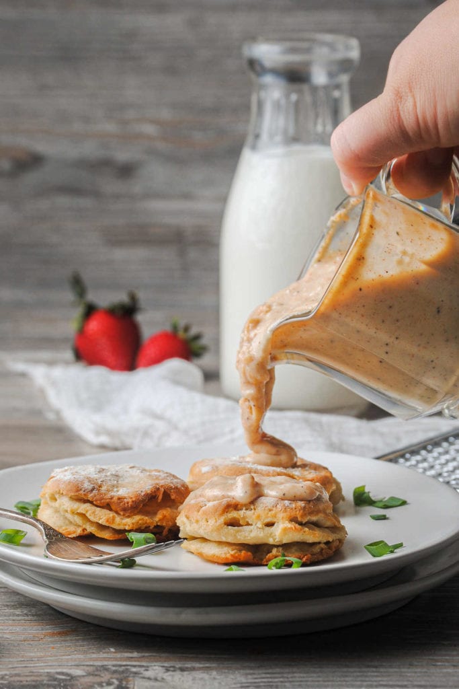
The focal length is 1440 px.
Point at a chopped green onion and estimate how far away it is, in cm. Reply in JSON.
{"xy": [370, 502], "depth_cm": 52.8}
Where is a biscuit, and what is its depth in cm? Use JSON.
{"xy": [259, 519], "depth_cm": 47.7}
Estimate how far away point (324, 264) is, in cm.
53.9
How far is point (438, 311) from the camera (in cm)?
49.0
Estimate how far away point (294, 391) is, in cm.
72.3
